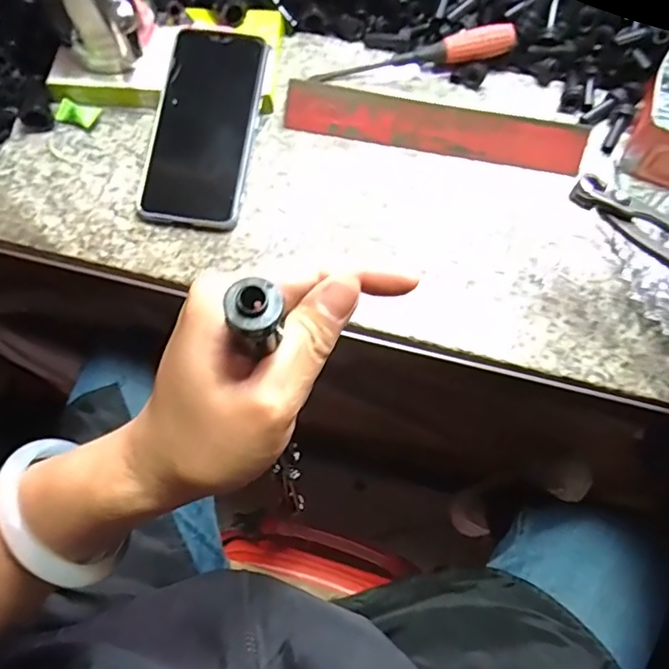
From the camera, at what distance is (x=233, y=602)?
1.234 feet

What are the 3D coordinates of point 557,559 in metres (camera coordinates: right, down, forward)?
(0.188, 0.189, 0.452)

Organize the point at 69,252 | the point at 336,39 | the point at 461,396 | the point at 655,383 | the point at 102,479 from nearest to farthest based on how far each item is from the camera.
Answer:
the point at 102,479 < the point at 655,383 < the point at 69,252 < the point at 336,39 < the point at 461,396

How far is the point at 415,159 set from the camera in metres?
0.424

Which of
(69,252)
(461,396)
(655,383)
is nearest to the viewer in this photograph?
(655,383)

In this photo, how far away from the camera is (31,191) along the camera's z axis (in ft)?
1.348

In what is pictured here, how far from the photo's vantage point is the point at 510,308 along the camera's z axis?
0.374 m

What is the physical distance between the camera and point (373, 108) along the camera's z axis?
0.421 m

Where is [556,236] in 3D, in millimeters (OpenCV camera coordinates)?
(163, -72, 395)

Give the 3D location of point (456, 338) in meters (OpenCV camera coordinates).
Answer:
(0.083, 0.003, 0.366)

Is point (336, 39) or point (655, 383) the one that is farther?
point (336, 39)

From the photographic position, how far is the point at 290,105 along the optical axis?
42.9cm

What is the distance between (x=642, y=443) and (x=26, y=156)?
107.4cm

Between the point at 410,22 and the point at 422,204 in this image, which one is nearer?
the point at 422,204

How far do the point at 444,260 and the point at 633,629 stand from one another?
0.340m

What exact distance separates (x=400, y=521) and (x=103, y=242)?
815 mm

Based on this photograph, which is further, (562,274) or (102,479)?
(562,274)

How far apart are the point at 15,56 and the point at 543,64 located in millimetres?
438

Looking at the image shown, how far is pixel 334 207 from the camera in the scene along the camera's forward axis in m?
0.410

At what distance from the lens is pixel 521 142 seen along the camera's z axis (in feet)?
1.361

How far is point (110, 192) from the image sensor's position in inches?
16.19

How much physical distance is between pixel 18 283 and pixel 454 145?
64.1 cm

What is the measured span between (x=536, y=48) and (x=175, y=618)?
52.2 centimetres
